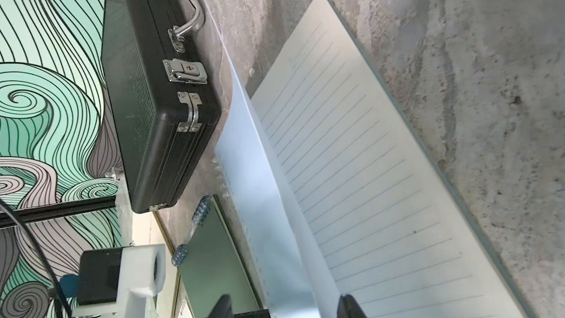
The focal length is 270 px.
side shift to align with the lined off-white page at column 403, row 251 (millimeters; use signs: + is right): 67
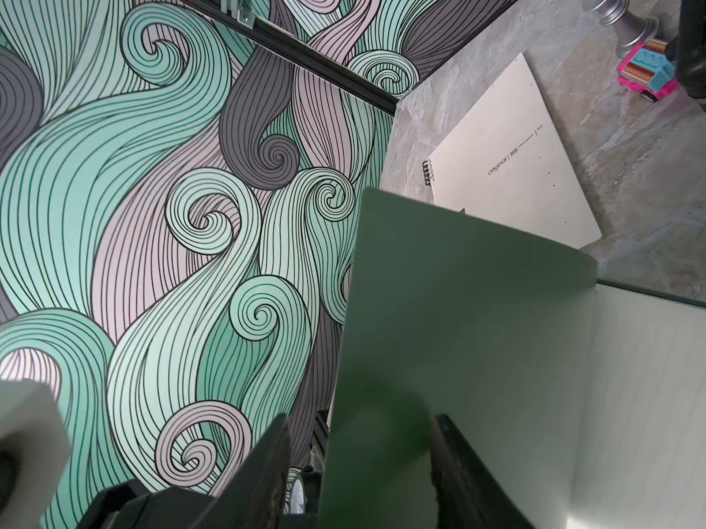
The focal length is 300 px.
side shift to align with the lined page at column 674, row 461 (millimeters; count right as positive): 199
